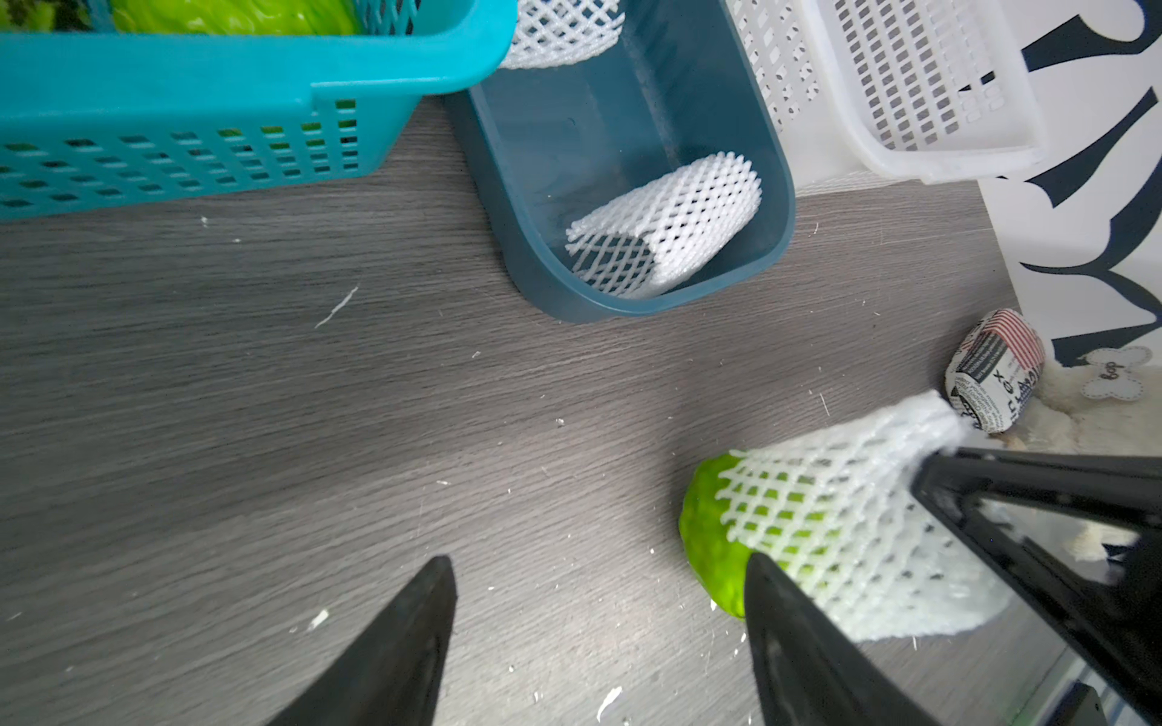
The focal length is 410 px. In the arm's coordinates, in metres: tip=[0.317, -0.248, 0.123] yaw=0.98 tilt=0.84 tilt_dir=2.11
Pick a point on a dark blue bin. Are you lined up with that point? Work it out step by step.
Dark blue bin: at (566, 134)
Going straight down, the gripper lands at: (493, 525)
Offset right in the picture ≈ 0.028 m
Offset up in the picture ≈ 0.199 m
Picture right, in the arm's axes = (cos(yaw), sin(yaw)) = (cos(0.98), sin(0.98)) = (0.557, 0.830)
Picture up, in the arm's axes = (-sin(yaw), cos(yaw)) = (-0.830, 0.557)
Move = offset right × picture right + offset up × picture up = 0.028 × (0.557, 0.830) + 0.199 × (-0.830, 0.557) = (-0.150, 0.134) m
New position = tip + move = (0.317, -0.248) + (-0.150, 0.134) = (0.167, -0.114) m
Distance to move = √((-0.150)² + 0.134²) = 0.201 m
Lined up (within 0.02 m)? 0.201 ≥ 0.02, so no
